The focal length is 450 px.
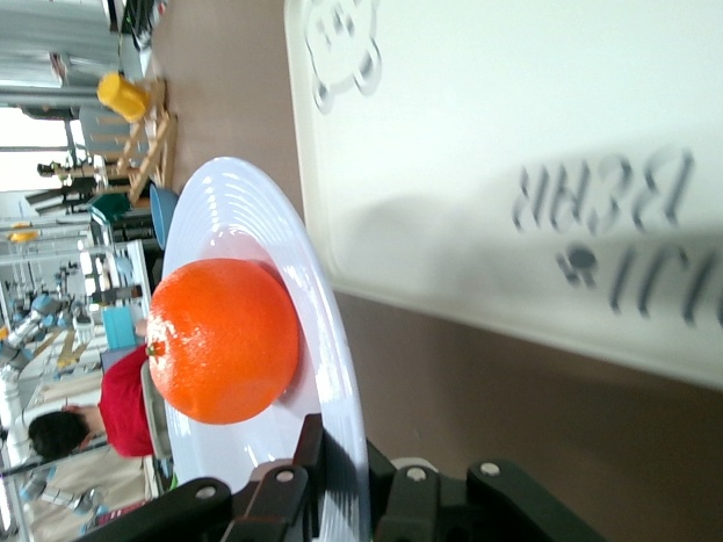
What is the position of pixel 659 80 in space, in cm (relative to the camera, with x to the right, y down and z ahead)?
(11.4, -7.3, 17.0)

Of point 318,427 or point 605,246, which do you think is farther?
point 605,246

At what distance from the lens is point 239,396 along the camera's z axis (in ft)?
0.609

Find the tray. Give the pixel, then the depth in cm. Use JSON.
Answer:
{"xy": [479, 146], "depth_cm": 25.0}

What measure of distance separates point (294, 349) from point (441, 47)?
0.194 metres

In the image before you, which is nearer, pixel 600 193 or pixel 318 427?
pixel 318 427

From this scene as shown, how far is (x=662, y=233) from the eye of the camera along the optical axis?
17.7 cm

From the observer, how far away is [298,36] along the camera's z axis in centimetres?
40.7

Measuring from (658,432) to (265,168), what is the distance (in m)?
0.467

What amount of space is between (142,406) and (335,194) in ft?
5.716

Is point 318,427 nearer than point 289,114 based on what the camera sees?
Yes

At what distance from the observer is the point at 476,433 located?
293mm

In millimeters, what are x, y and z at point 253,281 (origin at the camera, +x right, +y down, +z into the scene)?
(-46, 5, 193)

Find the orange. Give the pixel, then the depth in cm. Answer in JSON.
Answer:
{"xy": [222, 340], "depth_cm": 17.9}

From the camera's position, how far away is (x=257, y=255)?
0.674 ft

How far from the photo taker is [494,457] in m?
0.281

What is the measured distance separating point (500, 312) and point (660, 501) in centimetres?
11.2

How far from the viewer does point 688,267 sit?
0.562 feet

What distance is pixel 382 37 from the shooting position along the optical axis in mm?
308
